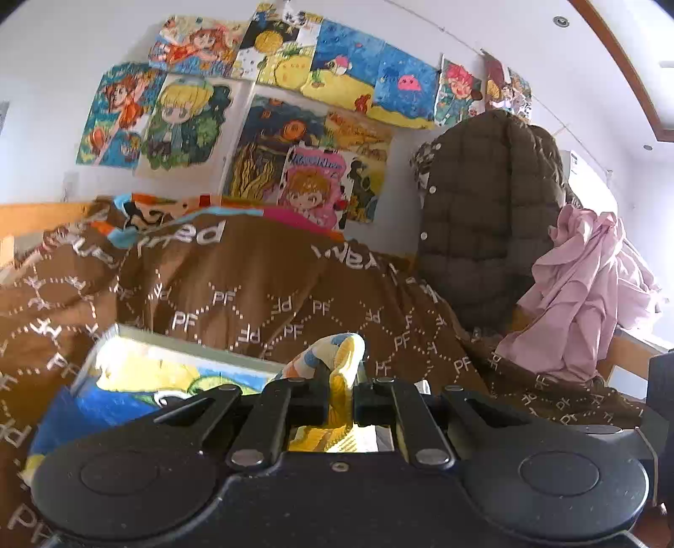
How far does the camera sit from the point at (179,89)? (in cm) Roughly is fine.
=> around 76 centimeters
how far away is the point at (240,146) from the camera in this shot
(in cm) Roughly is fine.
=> around 88 centimeters
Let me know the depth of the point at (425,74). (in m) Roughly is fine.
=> around 1.02 meters
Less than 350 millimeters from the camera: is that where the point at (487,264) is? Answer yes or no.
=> no
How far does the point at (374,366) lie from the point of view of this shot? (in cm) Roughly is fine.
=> around 49 centimeters
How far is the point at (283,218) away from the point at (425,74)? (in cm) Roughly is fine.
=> around 92 centimeters
